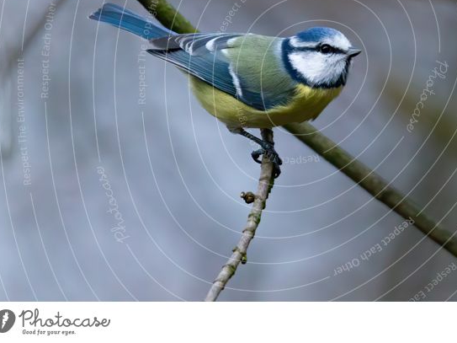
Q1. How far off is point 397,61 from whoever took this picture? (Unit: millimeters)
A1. 430 mm.

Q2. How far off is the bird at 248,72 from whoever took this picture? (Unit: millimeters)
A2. 413 mm.

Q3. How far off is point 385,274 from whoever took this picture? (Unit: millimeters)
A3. 430 mm.

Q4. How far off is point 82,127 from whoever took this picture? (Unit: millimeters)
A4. 415 mm.

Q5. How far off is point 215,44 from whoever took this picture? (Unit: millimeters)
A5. 412 mm.

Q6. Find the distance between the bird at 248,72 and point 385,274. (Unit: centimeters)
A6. 10.4 cm.

